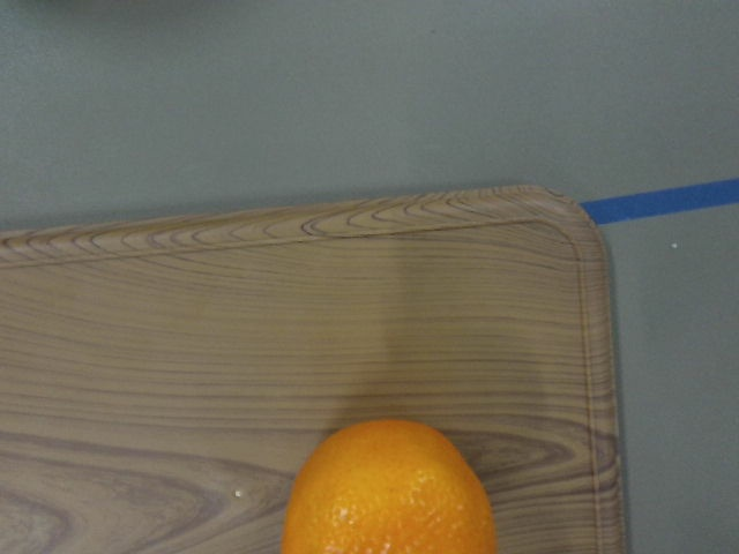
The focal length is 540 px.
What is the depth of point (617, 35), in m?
0.216
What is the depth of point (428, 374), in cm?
20.7
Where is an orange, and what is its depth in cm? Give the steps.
Pixel: (386, 487)
Edge pixels: (293, 487), (483, 487)
Apparent span = 483 - 293 = 190 px
Actual span: about 6.3 cm
Distance = focal length * actual span / apparent span = 540 * 6.3 / 190 = 17.9 cm
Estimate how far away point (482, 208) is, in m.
0.209
